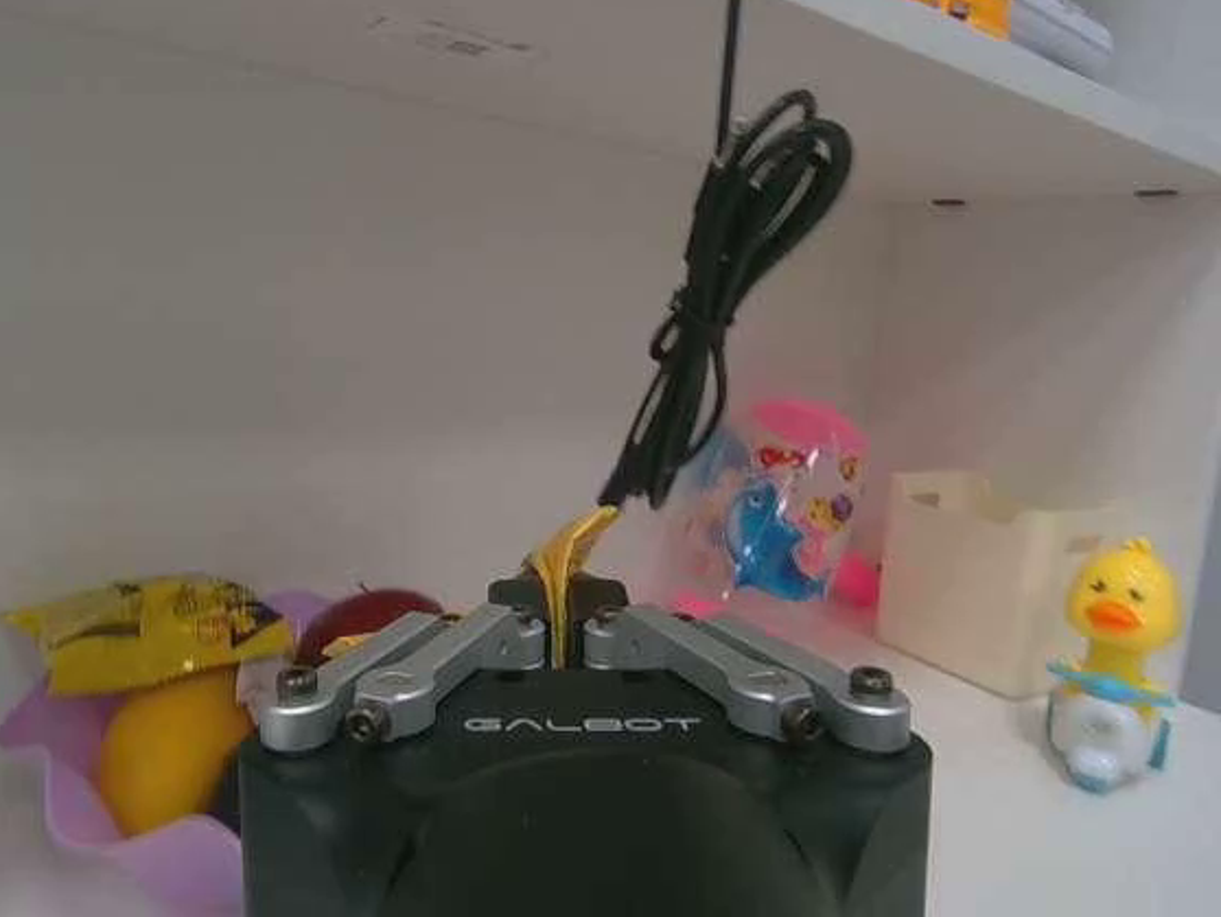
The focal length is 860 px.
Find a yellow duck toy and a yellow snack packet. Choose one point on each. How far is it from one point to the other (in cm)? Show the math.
Yellow duck toy: at (1121, 605), depth ≈ 43.7 cm
Yellow snack packet: at (154, 631), depth ≈ 33.7 cm
Gap across the image ≈ 45.5 cm
Depth gap = 43.7 − 33.7 = 10.0 cm
Straight-line distance = √(gap across the image² + depth gap²) = √(45.5² + 10.0²) = 46.6 cm
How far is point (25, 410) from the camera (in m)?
0.384
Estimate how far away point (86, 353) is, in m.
0.394
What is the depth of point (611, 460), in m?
0.576
